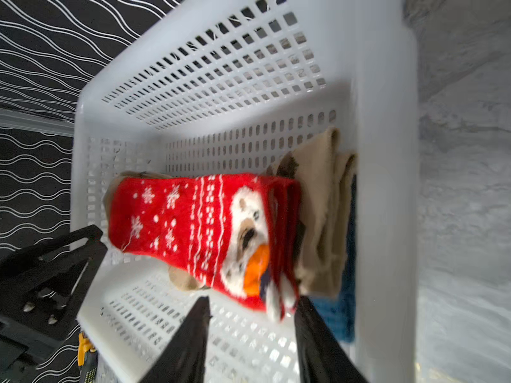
Does the white basket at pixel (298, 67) appear on the left or right relative to the tool tip? right
What's the end-effector-frame vertical offset between the gripper's line and the white basket? Round it. up 9 cm
